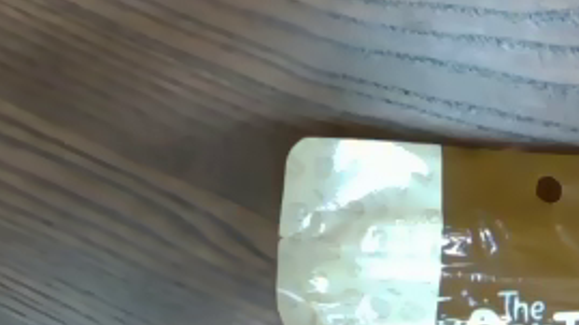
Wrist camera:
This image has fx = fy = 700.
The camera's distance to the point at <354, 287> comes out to 20 centimetres.
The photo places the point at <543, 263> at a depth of 20 centimetres.
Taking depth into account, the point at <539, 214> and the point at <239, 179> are 9 centimetres apart.
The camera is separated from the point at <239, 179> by 24 centimetres.
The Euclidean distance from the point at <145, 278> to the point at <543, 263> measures 13 centimetres.
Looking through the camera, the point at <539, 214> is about 21 centimetres away.
